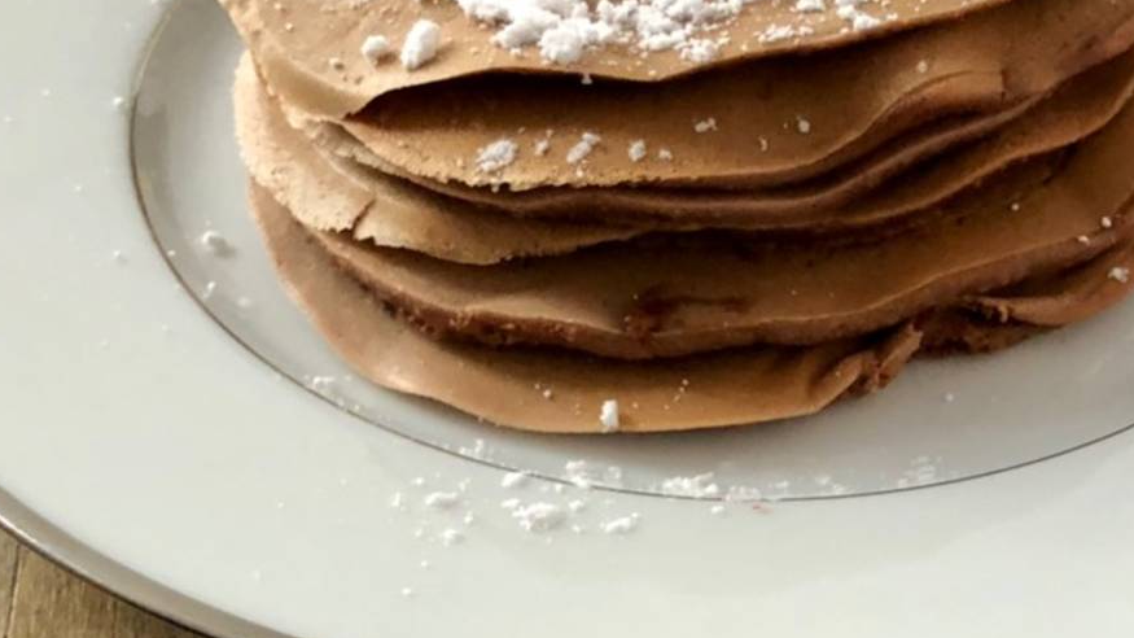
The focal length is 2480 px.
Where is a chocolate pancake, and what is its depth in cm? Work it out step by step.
Pixel: (633, 384)
Opposite edges: (329, 341), (1126, 292)
Span in the image = sqrt((1126 - 329)^2 + (341 - 292)^2) = 799 px
Actual span: about 10.4 cm
Depth = focal length * actual span / span in the image = 2480 * 10.4 / 799 = 32.3 cm
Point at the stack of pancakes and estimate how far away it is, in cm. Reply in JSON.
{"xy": [727, 59], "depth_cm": 30.5}
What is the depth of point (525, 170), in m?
0.306
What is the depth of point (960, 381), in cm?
32.9
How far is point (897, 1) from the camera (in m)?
0.311
